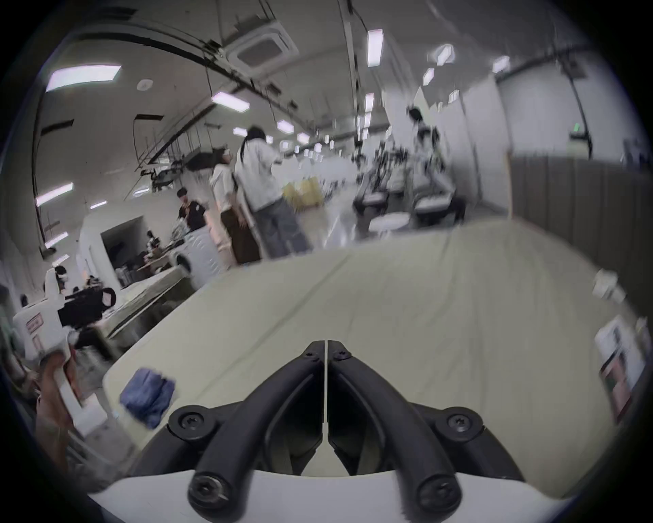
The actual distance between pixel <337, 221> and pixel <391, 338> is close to 3.888 m.
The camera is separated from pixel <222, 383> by 0.371 m.
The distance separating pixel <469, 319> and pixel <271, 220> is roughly 1.834 m.
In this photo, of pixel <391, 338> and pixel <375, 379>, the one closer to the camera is pixel <375, 379>.
